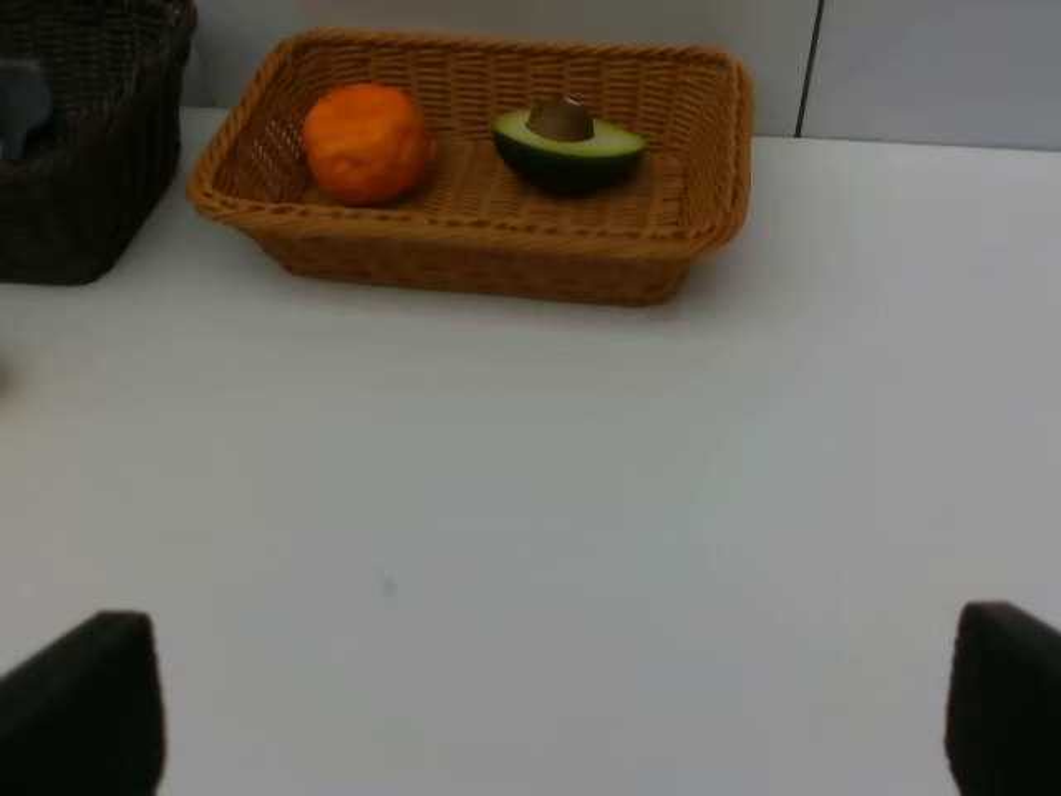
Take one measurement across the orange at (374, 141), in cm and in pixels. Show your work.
True size ≈ 7.0 cm
Edges: (309, 158), (427, 128)
Apparent size = √((427 - 309)² + (158 - 128)²) = 122 px
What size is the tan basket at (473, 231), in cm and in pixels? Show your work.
True size ≈ 29.5 cm
Edges: (202, 155), (749, 179)
Apparent size = √((749 - 202)² + (179 - 155)²) = 548 px
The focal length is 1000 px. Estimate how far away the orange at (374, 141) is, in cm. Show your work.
Distance from the camera = focal length × true size / apparent size = 1000 × 7.0 / 122 = 57.4 cm
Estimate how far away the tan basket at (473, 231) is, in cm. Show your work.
Distance from the camera = focal length × true size / apparent size = 1000 × 29.5 / 548 = 53.8 cm
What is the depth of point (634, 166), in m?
0.598
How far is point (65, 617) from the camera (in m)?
0.431
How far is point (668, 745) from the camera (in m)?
0.381
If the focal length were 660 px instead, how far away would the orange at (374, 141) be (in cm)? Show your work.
Distance from the camera = focal length × true size / apparent size = 660 × 7.0 / 122 = 37.9 cm
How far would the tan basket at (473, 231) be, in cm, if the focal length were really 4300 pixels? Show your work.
Distance from the camera = focal length × true size / apparent size = 4300 × 29.5 / 548 = 231.5 cm
